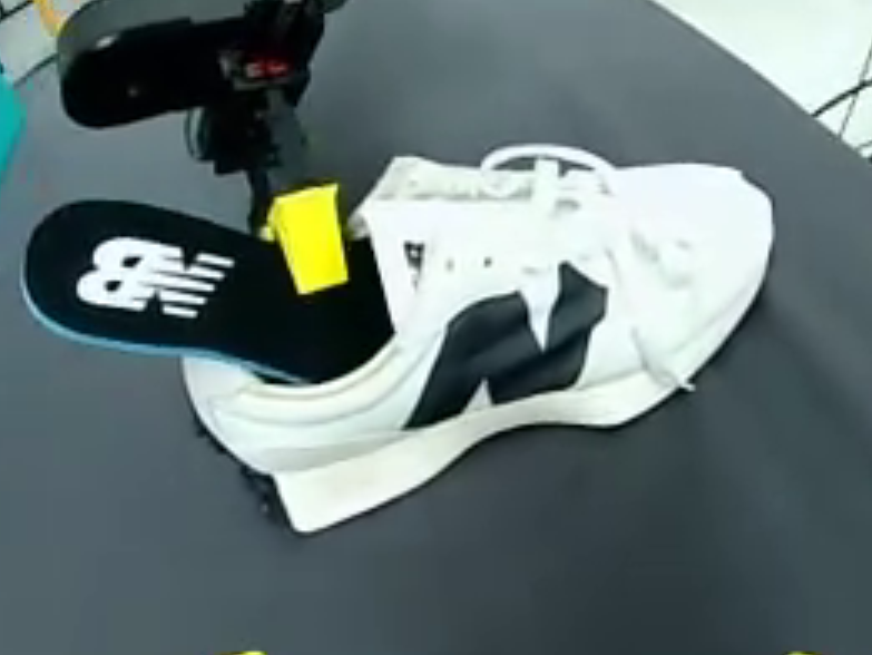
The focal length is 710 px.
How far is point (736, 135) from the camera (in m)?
0.444
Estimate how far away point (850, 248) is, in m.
0.374
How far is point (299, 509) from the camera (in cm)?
30.8
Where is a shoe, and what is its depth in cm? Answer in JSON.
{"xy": [569, 285], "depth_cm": 29.2}
